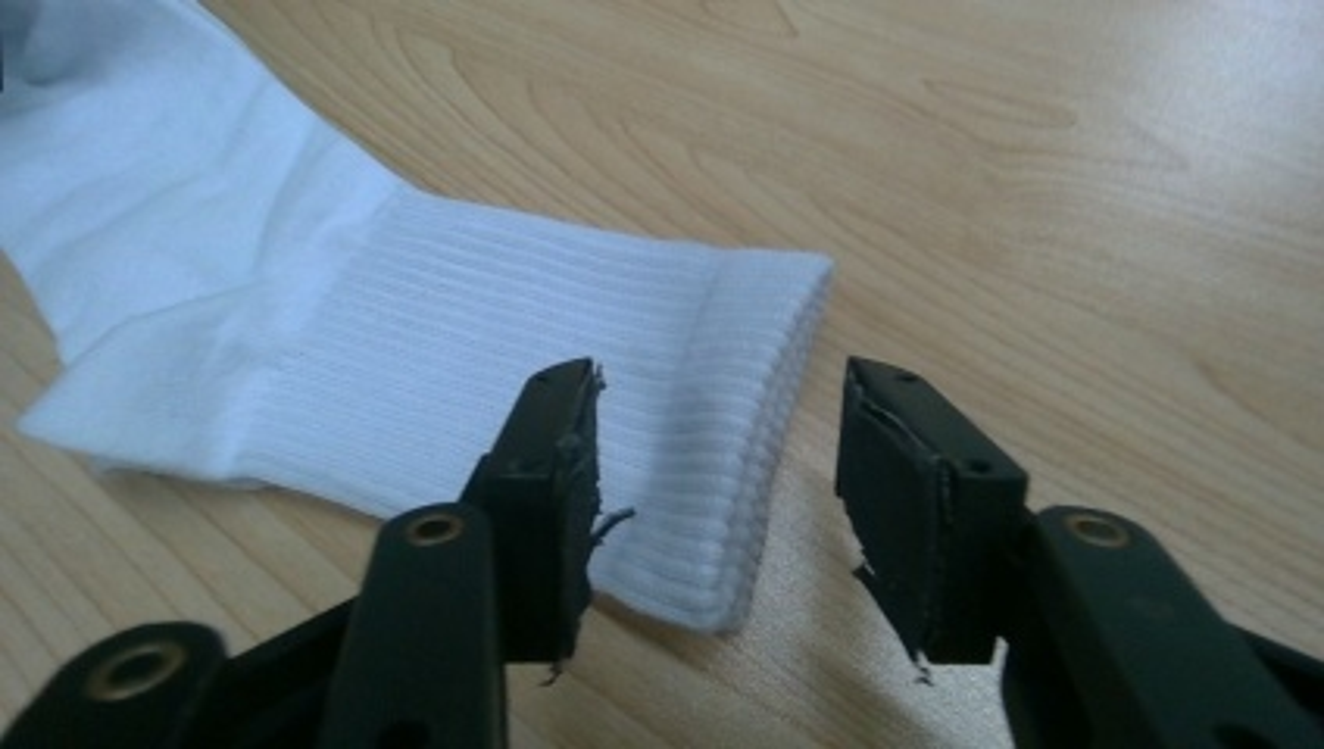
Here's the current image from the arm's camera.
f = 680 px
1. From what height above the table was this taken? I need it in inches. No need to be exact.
About 5 in.
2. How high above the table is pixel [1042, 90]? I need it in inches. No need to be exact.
About 0 in.
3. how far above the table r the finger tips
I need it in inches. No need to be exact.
About 1 in.
